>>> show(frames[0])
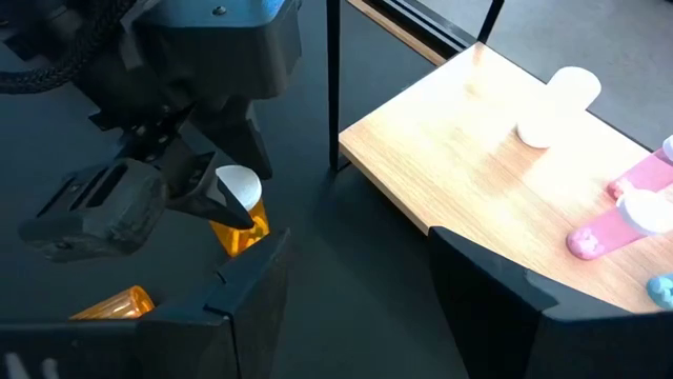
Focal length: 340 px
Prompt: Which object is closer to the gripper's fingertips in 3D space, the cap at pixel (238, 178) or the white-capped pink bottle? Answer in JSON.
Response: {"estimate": "cap"}

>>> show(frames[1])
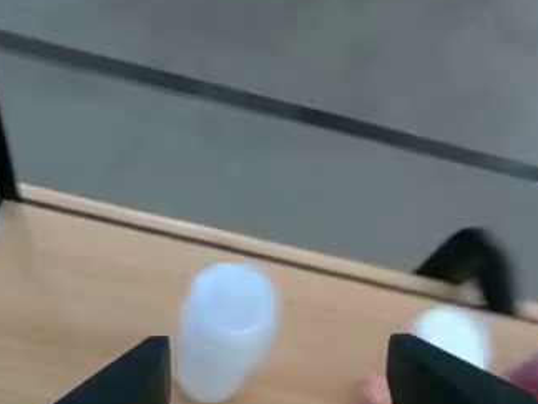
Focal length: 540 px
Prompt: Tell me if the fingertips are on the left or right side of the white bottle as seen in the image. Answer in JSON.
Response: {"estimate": "right"}

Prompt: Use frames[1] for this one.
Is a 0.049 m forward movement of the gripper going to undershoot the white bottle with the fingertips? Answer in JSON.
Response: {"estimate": true}

